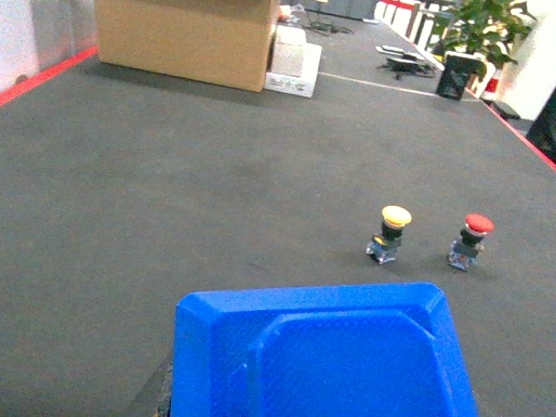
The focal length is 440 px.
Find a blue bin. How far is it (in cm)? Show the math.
Position in the image: (323, 398)
Edge pixels: (173, 396), (473, 396)
Size in the image = 473 - 173 = 300 px
True size ~ 4.7 cm
Depth = focal length * true size / size in the image = 440 * 4.7 / 300 = 6.9 cm
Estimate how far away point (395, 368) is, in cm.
6.9
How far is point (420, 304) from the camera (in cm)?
7.3
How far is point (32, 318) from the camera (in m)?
0.461
